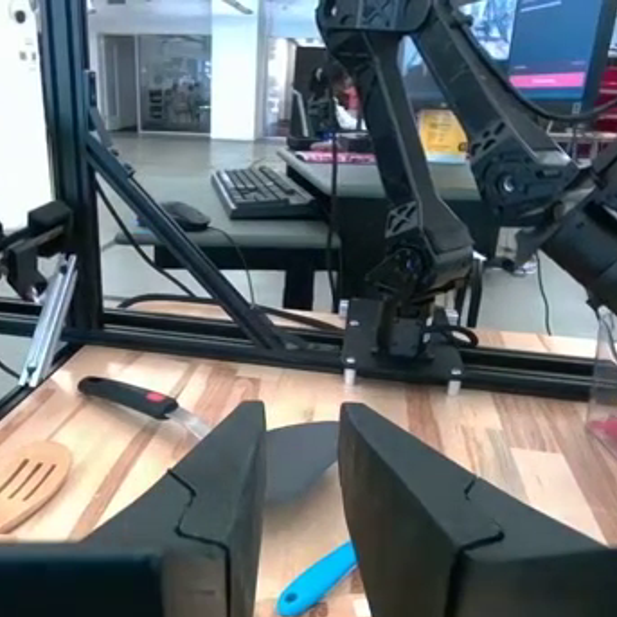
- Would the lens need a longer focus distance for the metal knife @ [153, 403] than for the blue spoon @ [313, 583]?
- yes
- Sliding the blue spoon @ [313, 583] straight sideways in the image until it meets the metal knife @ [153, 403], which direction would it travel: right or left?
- left
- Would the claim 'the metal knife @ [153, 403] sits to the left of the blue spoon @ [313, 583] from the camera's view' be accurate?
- yes
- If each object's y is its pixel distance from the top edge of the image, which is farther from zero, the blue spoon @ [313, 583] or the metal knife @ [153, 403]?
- the blue spoon
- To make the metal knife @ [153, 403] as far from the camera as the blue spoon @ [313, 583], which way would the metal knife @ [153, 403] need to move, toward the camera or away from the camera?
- toward the camera
